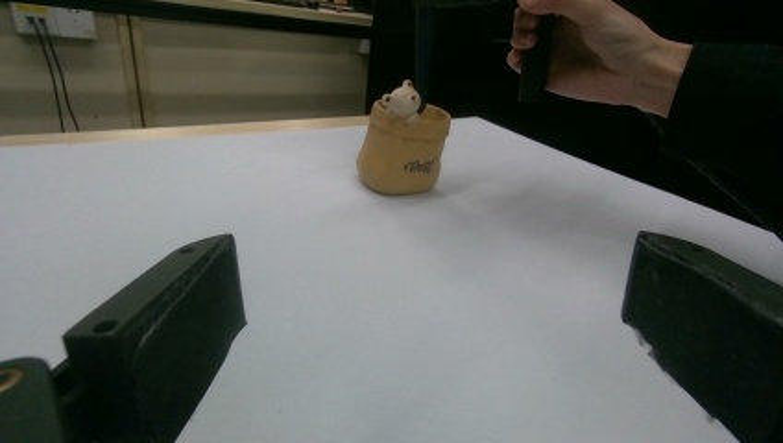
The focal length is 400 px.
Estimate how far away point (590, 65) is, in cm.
34.4
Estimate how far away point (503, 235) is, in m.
0.352
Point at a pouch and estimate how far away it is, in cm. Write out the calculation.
Position in the image: (403, 146)
Endpoints: (390, 194), (419, 93)
Apparent span = √((419 − 390)² + (194 − 93)²) = 105 px
True span ≈ 9.5 cm
Distance = focal length × true span ÷ apparent span = 400 × 9.5 ÷ 105 = 36.2 cm
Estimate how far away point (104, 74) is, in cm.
123.4
